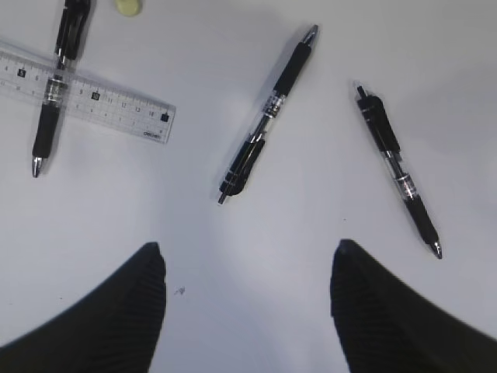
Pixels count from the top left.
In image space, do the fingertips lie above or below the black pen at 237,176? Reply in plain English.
In the picture, the fingertips are below the black pen at 237,176.
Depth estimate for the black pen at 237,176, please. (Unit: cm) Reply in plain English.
From the lens, the black pen at 237,176 is about 28.4 cm away.
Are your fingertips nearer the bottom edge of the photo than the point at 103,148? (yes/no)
Yes.
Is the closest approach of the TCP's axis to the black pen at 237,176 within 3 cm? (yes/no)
No.
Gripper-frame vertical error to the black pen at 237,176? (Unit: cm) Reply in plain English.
For the arm to point straight at the black pen at 237,176, its up/down shift in the gripper's own frame is 4.8 cm down.
